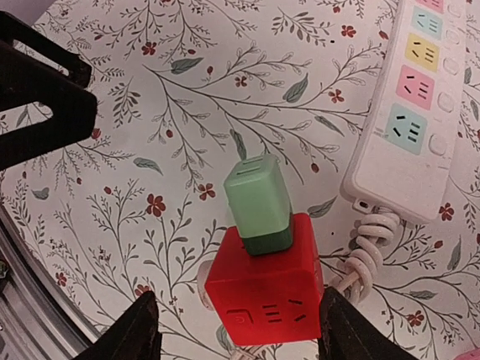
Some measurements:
How big is the sideways gap from the hand to the red socket block at (x=266, y=296), and which way?
Answer: 15 mm to the right
Given the gripper's current pointing direction, how far ahead of the fingertips is the red socket block at (x=266, y=296)?
A: 52 mm B: 31 mm
Answer: B
